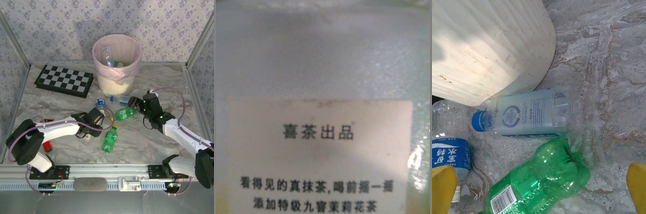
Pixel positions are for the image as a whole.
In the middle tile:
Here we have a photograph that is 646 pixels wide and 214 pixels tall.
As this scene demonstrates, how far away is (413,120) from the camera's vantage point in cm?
5.5

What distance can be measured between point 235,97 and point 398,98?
0.130ft

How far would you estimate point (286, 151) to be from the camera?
0.050 m

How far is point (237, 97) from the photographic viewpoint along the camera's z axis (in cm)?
5.0

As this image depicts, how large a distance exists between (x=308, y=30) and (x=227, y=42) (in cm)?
2.0

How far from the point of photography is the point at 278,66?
5.1cm

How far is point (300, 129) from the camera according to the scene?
50mm

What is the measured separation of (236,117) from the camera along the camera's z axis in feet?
0.162

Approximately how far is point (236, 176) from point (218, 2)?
0.097 meters

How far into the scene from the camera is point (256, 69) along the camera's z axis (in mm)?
50

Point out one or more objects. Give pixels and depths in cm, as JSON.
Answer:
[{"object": "frosted bottle", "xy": [314, 118], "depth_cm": 5.1}]

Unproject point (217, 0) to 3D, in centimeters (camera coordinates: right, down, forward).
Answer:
(-5.5, -5.6, 10.7)

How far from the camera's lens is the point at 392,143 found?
5.2cm

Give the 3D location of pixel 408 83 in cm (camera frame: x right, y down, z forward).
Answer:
(2.1, -0.6, 5.6)

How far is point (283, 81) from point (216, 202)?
0.112 ft
